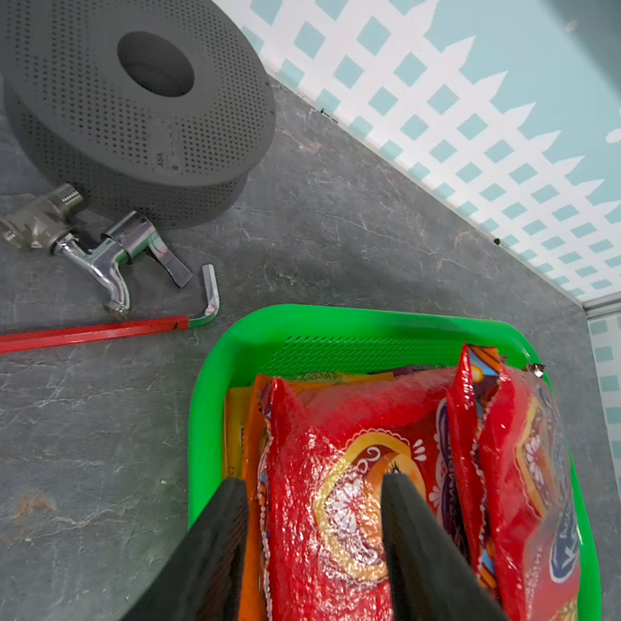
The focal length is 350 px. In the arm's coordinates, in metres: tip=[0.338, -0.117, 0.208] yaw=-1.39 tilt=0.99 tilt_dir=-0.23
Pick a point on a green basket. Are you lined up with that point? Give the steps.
Green basket: at (292, 339)
Where the gripper would land if lowered vertically: (201, 480)
Offset right in the image ≈ 0.054 m
Offset up in the image ≈ 0.081 m
Image right, in the arm's axes = (cos(yaw), sin(yaw)) = (cos(-1.39), sin(-1.39)) = (0.180, -0.984)
Image up, in the arm's axes = (-sin(yaw), cos(yaw)) = (0.984, 0.180)
Move = offset right × image right + offset up × image up = 0.054 × (0.180, -0.984) + 0.081 × (0.984, 0.180) = (0.089, -0.039) m
Goal = tip + move = (0.338, -0.117) + (0.089, -0.039) = (0.427, -0.156) m
Length of the move = √(0.089² + (-0.039)²) = 0.097 m
Lined up (within 0.02 m)? 0.097 ≥ 0.02, so no
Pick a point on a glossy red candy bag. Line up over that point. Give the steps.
Glossy red candy bag: at (348, 434)
Where the gripper would land if lowered vertically: (201, 480)
Offset right in the image ≈ 0.064 m
Offset up in the image ≈ 0.020 m
Image right, in the arm's axes = (cos(yaw), sin(yaw)) = (cos(-1.39), sin(-1.39)) = (0.180, -0.984)
Image up, in the arm's axes = (-sin(yaw), cos(yaw)) = (0.984, 0.180)
Move = offset right × image right + offset up × image up = 0.064 × (0.180, -0.984) + 0.020 × (0.984, 0.180) = (0.031, -0.059) m
Goal = tip + move = (0.338, -0.117) + (0.031, -0.059) = (0.369, -0.176) m
Length of the move = √(0.031² + (-0.059)²) = 0.067 m
Lined up to begin with (within 0.02 m)? 0.067 ≥ 0.02, so no
